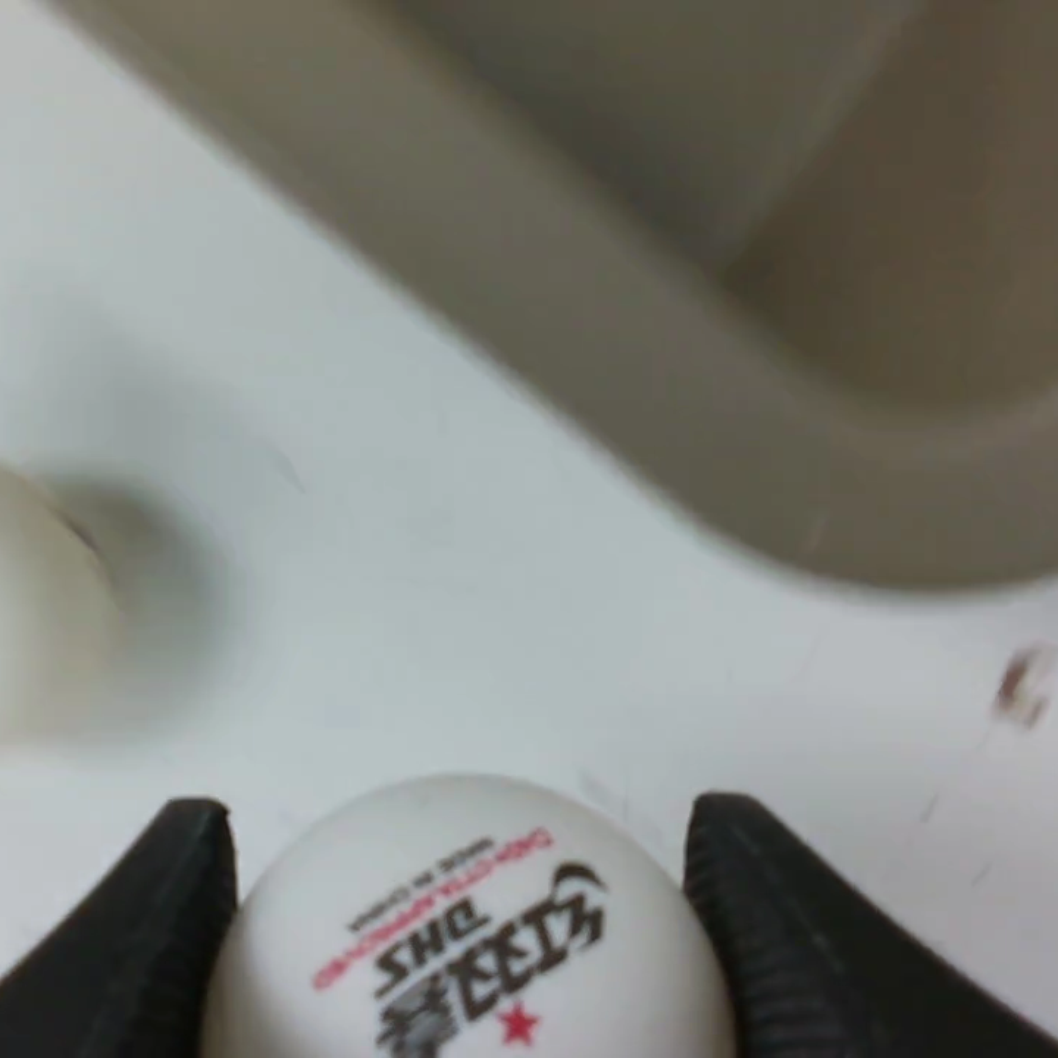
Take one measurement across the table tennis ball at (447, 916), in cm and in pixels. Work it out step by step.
Actual span ≈ 3.4 cm
Opposite edges: (237, 916), (694, 916)
Span in pixels = 694 - 237 = 457 px
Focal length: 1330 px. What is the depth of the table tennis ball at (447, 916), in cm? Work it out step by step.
Distance = focal length * actual span / span in pixels = 1330 * 3.4 / 457 = 9.9 cm
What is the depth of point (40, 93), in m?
0.18
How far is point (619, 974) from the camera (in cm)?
9.1
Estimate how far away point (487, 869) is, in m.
0.10
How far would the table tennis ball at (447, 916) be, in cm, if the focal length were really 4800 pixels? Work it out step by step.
Distance = focal length * actual span / span in pixels = 4800 * 3.4 / 457 = 35.7 cm
